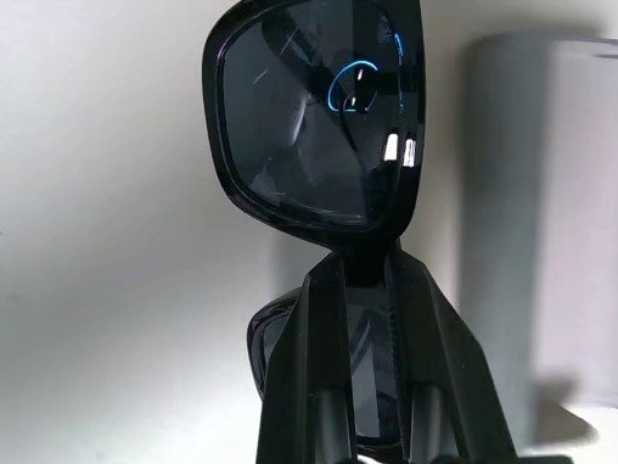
- Looking at this photo, is the black sunglasses at x=320, y=115 or pixel x=68, y=431 farther from where the picture was taken?
[A] the black sunglasses at x=320, y=115
[B] pixel x=68, y=431
- [B]
- What's the straight distance from the black sunglasses at x=320, y=115 over to pixel x=236, y=107? Use inches.
- 0.8 inches
- Tell me the distance from the camera to pixel x=194, y=253.
[A] 3.5 inches
[B] 6.8 inches
- [B]
- Along the viewing direction, how far away is pixel x=180, y=33?
[A] 6.4 inches
[B] 11.0 inches
- [A]
- How far from the camera would you say pixel x=402, y=197 is?
[A] 7.1 inches
[B] 2.9 inches
[C] 4.5 inches
- [C]
- I want to know how far pixel x=236, y=107 is from the camera.
[A] 2.2 inches
[B] 4.7 inches
[C] 10.1 inches
- [B]
